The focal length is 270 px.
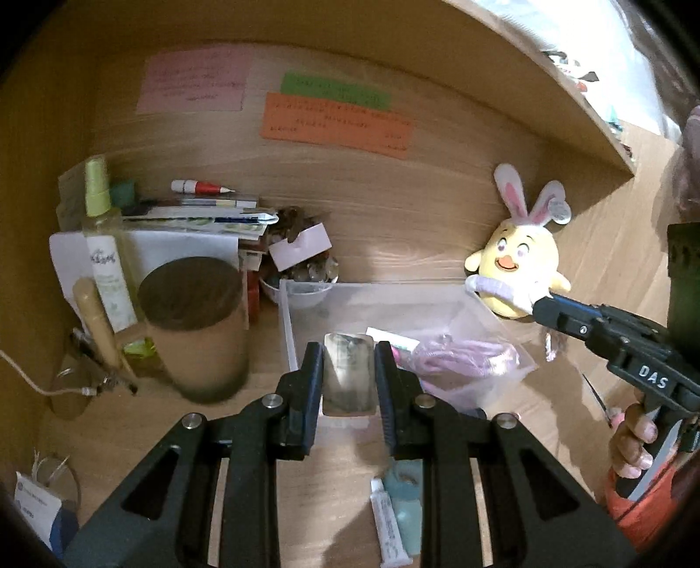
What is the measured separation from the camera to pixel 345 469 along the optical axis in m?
0.19

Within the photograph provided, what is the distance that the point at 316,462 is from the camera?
19.3cm

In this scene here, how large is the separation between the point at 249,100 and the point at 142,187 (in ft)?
0.59

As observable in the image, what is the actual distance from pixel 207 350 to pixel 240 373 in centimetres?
6.4

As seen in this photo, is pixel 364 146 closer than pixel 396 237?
Yes

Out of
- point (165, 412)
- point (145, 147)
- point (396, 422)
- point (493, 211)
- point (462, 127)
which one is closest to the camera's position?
point (396, 422)

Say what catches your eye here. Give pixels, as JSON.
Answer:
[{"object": "counter", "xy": [131, 420]}, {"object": "small clear jar", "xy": [349, 372]}, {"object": "clear bin", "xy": [289, 332]}]

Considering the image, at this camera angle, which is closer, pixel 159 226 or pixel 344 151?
pixel 159 226

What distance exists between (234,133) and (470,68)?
0.943 feet

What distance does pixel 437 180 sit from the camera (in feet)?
1.28

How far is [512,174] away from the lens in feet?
1.26

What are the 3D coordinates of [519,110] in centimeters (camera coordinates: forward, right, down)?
(28.6, 25.7, -26.2)

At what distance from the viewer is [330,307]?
31.0cm

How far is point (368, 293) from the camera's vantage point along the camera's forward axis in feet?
1.02

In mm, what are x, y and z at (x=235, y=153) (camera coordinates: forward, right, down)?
(288, -144, -162)

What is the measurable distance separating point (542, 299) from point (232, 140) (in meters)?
0.36

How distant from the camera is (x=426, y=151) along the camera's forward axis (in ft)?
1.17

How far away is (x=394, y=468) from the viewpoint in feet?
0.59
